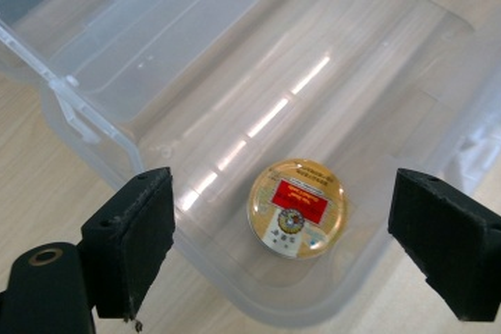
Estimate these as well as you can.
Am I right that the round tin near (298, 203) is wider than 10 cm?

no

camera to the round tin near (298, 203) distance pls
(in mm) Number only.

211

